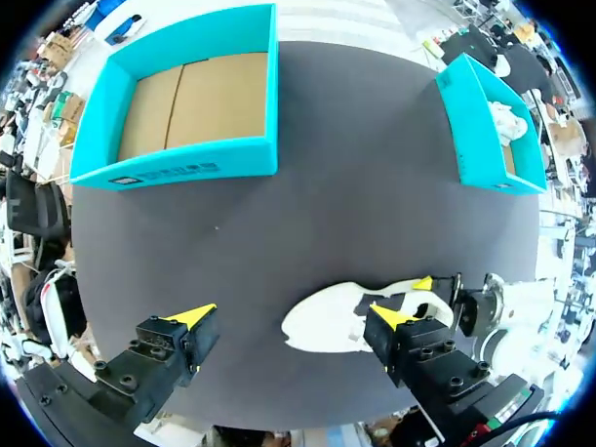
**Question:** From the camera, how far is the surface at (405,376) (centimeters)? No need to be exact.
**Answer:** 6 cm

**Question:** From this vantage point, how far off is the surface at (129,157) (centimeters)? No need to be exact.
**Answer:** 31 cm

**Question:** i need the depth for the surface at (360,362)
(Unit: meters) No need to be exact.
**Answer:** 0.35 m

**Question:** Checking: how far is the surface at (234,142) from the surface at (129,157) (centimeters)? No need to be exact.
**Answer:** 32 cm

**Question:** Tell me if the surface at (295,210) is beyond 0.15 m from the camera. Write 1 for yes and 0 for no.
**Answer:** 1

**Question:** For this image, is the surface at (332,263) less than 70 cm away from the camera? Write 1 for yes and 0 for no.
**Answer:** 1

